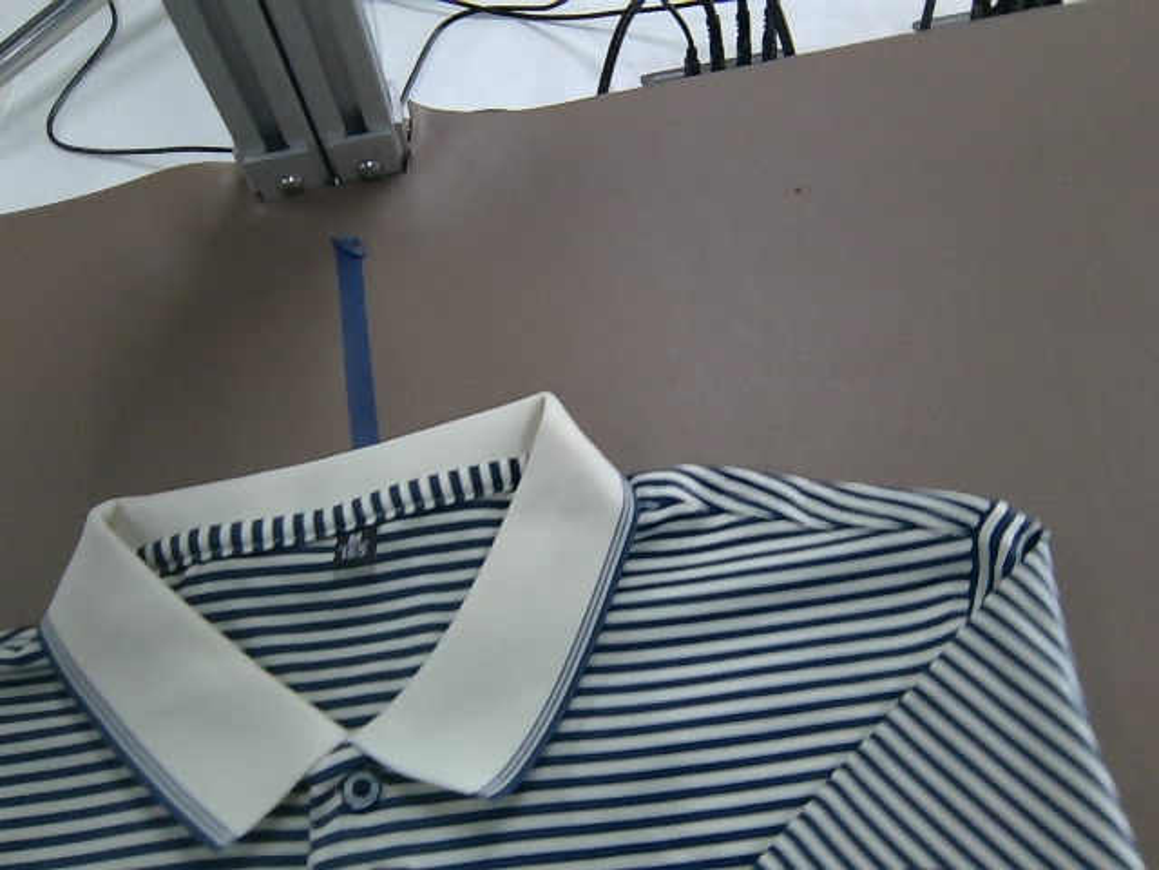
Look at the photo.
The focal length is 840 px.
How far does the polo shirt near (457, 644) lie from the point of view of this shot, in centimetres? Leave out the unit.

25.8

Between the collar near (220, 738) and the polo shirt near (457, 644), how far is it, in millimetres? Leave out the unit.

74

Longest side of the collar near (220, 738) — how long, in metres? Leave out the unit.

0.168

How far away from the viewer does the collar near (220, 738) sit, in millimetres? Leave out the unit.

247

